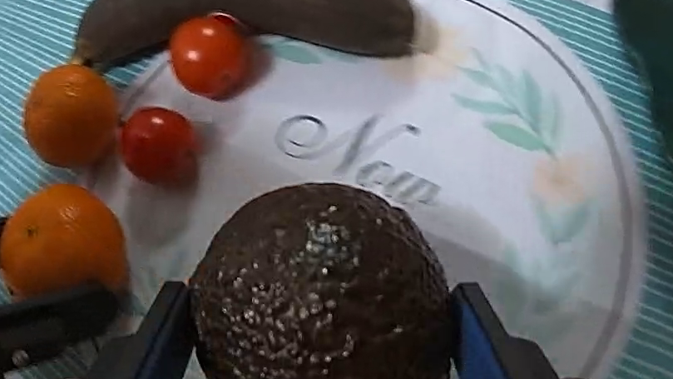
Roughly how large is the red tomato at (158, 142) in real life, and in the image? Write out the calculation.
Actual span ≈ 2.6 cm
Endpoints: (158, 107), (158, 184)
Apparent span = 184 − 107 = 77 px
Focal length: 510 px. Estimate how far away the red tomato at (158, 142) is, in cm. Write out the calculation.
Depth = focal length × actual span ÷ apparent span = 510 × 2.6 ÷ 77 = 17.2 cm
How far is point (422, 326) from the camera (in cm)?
9.6
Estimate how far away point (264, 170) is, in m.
0.172
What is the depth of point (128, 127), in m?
0.165
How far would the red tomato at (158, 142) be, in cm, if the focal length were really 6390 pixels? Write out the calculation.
Depth = focal length × actual span ÷ apparent span = 6390 × 2.6 ÷ 77 = 215.8 cm
